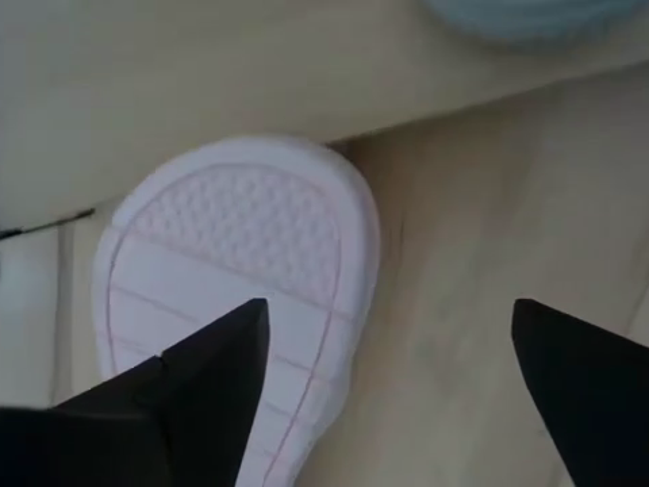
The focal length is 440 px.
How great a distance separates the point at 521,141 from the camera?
170mm

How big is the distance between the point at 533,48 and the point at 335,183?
0.073 metres

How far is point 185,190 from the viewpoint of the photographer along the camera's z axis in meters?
0.140

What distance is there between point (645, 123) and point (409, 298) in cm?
11.8

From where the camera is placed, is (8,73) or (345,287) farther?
(8,73)

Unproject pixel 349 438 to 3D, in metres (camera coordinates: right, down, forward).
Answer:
(0.014, 0.104, 0.230)

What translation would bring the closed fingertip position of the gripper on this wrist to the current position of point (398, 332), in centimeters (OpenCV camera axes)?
(1.8, 2.2, 9.8)

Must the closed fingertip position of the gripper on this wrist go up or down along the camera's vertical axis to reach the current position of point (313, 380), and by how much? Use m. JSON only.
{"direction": "down", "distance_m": 0.025}

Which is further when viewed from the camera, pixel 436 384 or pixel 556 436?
pixel 436 384

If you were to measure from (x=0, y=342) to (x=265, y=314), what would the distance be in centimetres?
24.5

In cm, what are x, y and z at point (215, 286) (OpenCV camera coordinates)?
(-3.5, 1.4, 14.3)

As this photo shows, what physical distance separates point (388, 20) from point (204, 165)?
7.2cm

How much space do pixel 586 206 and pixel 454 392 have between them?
105mm

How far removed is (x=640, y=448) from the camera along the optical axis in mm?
63

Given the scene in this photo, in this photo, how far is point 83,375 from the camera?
0.259 meters

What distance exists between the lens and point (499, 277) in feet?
0.617

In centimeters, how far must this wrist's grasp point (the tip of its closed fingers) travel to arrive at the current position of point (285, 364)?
4.9

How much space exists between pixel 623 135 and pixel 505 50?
0.234ft

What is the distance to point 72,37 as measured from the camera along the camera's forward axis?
157 millimetres

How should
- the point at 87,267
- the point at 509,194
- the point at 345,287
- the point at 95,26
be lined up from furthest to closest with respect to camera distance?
1. the point at 87,267
2. the point at 509,194
3. the point at 95,26
4. the point at 345,287

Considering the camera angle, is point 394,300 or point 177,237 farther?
point 394,300

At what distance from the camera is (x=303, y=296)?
0.134 metres

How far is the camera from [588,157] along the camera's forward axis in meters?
0.166

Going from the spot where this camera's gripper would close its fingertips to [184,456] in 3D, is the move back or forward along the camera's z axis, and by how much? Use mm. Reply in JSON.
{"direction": "back", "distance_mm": 43}

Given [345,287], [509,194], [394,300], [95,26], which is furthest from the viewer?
[394,300]

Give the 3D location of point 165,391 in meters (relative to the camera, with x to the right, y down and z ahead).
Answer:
(-0.022, 0.021, 0.063)

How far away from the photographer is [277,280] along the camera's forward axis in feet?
0.444
